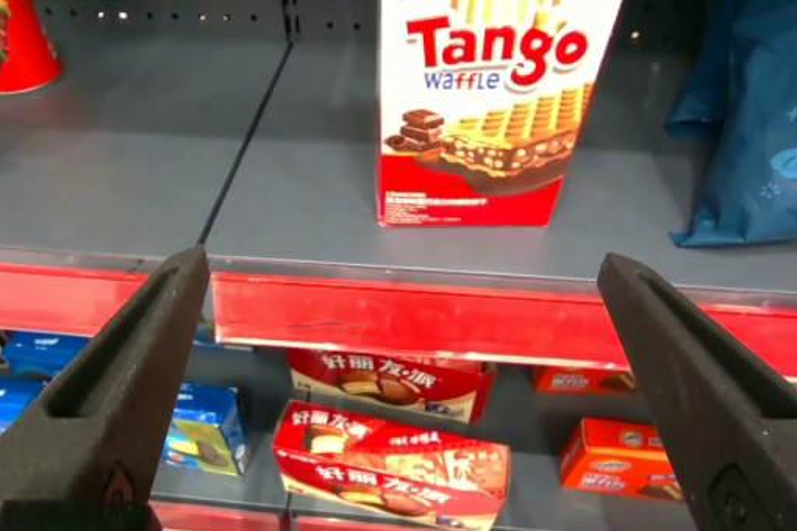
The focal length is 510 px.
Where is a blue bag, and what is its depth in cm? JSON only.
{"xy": [786, 117], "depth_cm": 25.2}
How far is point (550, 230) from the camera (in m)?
0.303
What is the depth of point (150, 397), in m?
0.089
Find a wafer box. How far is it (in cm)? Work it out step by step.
Pixel: (491, 110)
Edges: (380, 114), (585, 114)
Size in pixels = 585 - 380 = 205 px
Actual size: about 10.0 cm
Distance = focal length * actual size / size in pixels = 510 * 10.0 / 205 = 24.9 cm
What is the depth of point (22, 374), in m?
0.599
